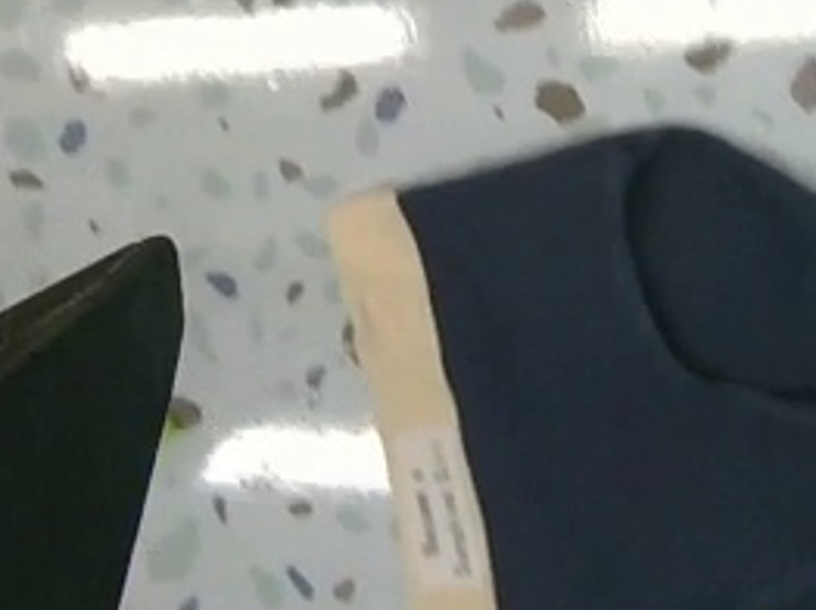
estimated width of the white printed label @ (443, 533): 32 mm
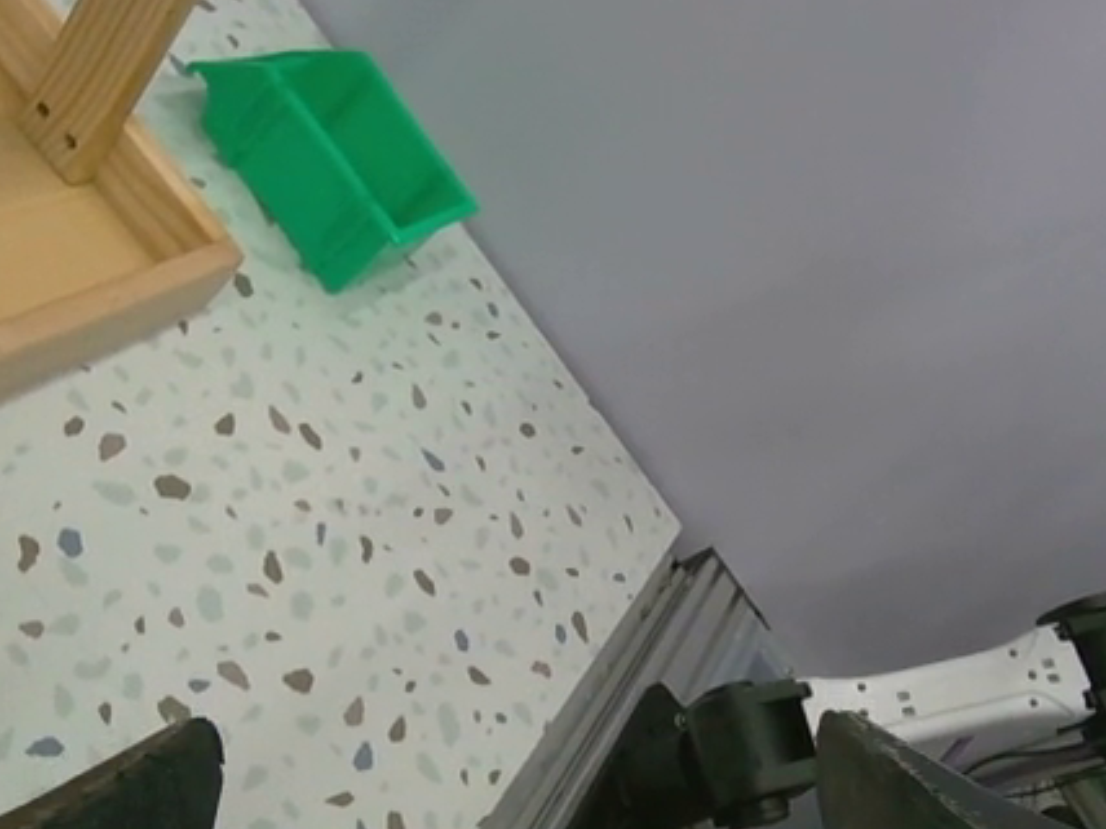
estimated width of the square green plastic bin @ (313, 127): 155 mm
